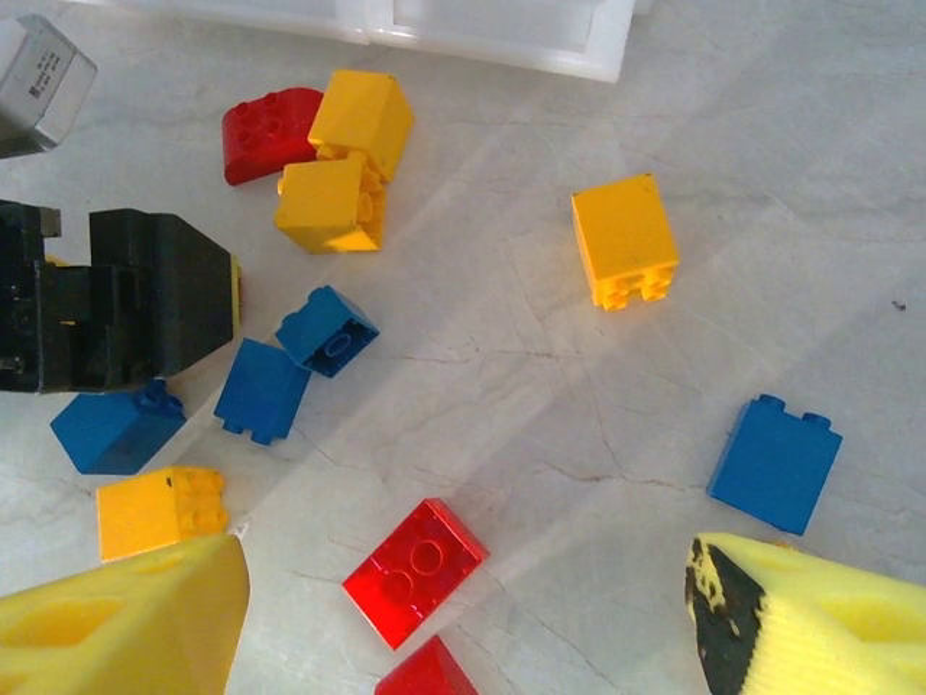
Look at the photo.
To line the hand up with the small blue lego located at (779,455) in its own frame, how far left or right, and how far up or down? right by 4 in, then down by 2 in
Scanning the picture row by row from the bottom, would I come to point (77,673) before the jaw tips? yes
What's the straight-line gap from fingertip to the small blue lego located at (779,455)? 6 in
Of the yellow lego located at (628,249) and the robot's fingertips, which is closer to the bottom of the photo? the robot's fingertips
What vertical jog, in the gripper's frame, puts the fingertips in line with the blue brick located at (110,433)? down by 3 in
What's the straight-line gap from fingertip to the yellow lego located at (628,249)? 6 in
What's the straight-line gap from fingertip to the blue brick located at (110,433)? 9 in
